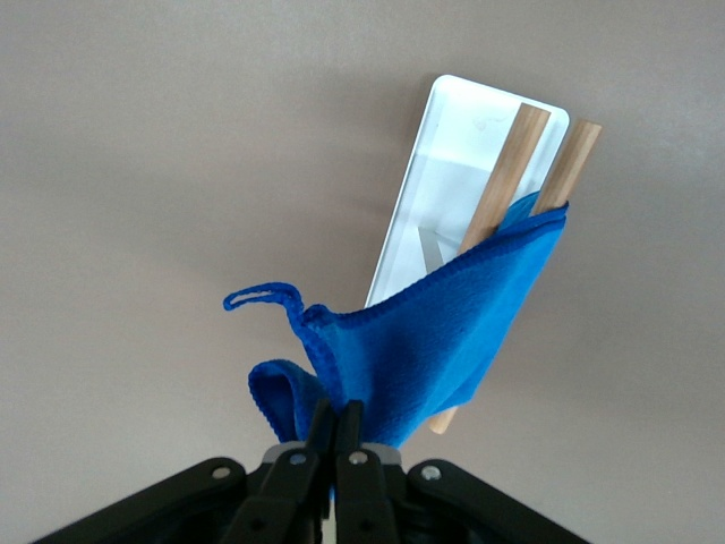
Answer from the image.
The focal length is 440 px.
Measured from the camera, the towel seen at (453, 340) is 0.19 m away.
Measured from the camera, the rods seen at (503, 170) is 0.22 m away.
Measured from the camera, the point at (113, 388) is 0.46 m away.
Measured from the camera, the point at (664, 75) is 0.32 m away.
